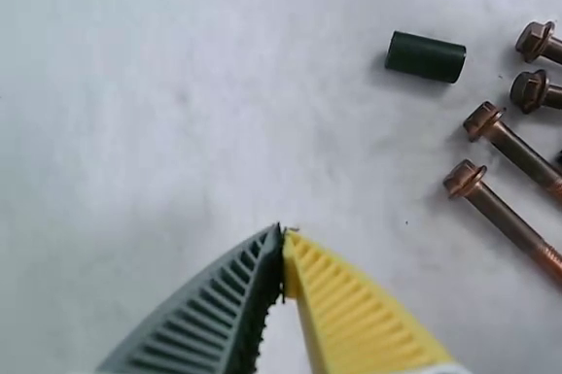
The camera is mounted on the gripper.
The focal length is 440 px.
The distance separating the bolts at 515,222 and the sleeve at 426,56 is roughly 0.075m.
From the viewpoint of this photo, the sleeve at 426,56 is 0.185m away.
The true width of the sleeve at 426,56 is 0.016m.
